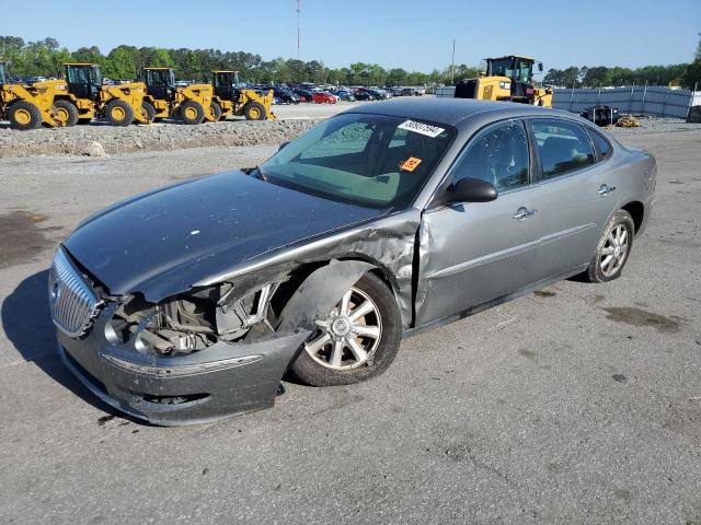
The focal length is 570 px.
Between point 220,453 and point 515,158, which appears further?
point 515,158

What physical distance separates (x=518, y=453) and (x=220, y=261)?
172 centimetres

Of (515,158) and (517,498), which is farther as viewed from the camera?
(515,158)

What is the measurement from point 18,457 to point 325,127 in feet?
10.0

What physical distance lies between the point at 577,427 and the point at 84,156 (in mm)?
13124

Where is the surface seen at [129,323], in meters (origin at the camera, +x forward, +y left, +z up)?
(2.76, 1.06, -0.29)

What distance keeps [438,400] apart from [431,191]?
4.03ft

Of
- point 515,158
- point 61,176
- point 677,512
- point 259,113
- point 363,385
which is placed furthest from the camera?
point 259,113

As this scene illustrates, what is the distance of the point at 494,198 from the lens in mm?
3469

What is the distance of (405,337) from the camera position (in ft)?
11.5

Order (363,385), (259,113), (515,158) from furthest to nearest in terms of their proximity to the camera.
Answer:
1. (259,113)
2. (515,158)
3. (363,385)

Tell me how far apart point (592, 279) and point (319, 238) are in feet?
10.1

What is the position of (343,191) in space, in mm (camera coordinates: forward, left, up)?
(3611, 45, 445)

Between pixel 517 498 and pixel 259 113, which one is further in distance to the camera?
pixel 259 113

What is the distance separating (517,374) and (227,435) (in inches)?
70.8

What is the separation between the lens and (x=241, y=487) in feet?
8.16

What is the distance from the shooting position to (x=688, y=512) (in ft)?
7.95

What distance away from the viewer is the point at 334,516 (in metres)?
2.35

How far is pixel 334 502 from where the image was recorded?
2.43m

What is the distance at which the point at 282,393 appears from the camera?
2996mm

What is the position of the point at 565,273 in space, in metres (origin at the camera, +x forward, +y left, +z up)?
(4.60, -1.73, -0.09)

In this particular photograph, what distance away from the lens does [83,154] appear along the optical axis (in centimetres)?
1367

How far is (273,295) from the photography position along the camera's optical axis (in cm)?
299
